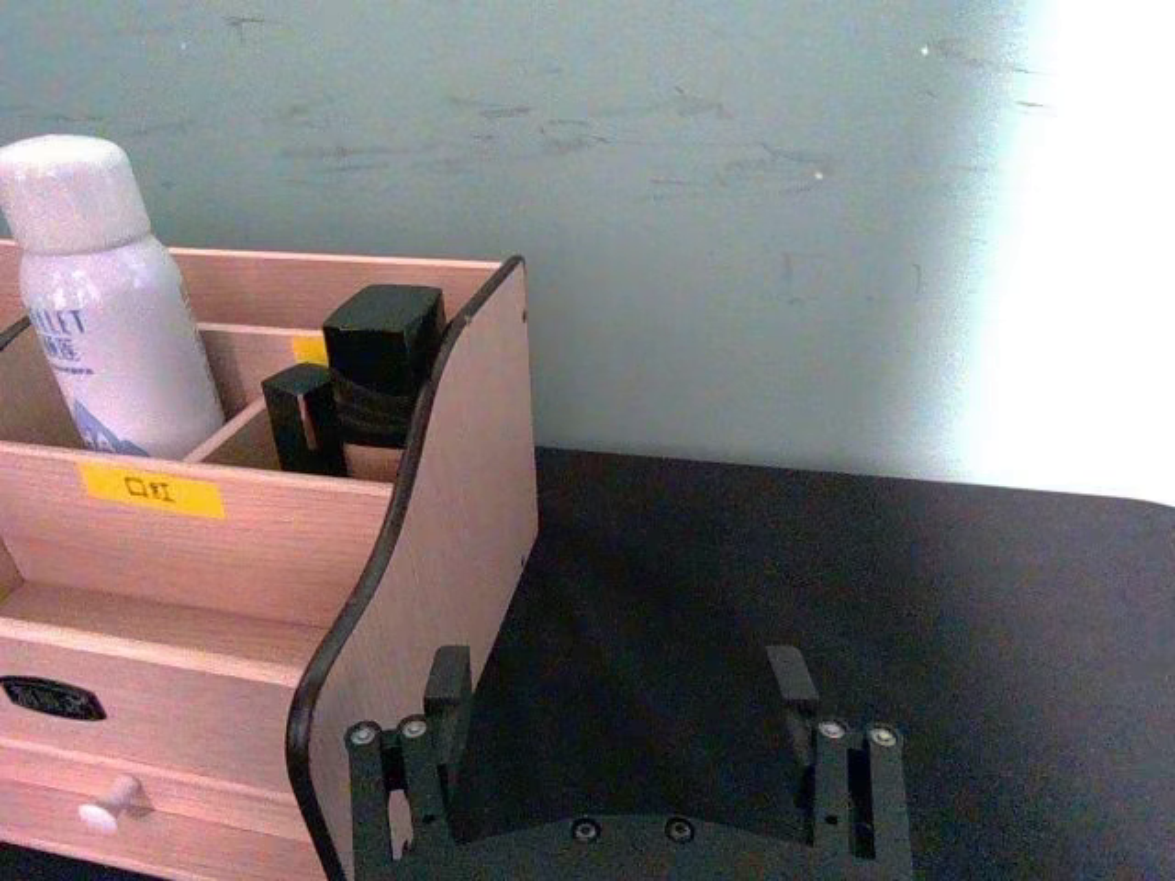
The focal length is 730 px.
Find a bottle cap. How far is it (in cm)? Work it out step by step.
Position in the image: (70, 200)
Edge pixels: (75, 136), (75, 252)
Size in pixels = 252 − 136 = 116 px
Actual size ≈ 3.3 cm
Distance = focal length × actual size ÷ size in pixels = 730 × 3.3 ÷ 116 = 20.8 cm
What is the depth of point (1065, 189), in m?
0.317
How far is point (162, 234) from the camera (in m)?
0.416
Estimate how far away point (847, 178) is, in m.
0.332
